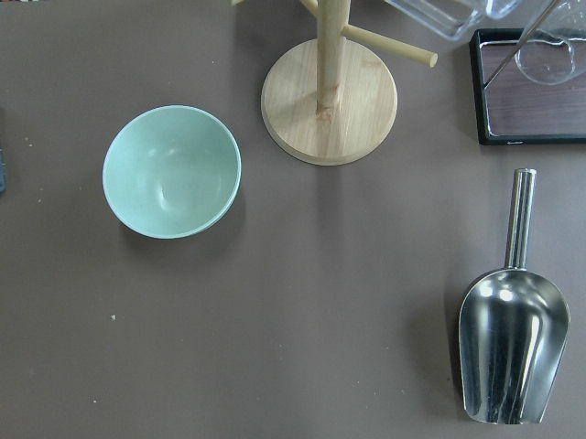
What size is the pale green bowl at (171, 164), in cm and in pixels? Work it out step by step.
True size ≈ 13.3 cm
Edge pixels: (103, 171), (240, 171)
Size in pixels = 240 − 103 = 137 px
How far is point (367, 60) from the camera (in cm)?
47.4
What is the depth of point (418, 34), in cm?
49.2
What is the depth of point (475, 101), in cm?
47.0
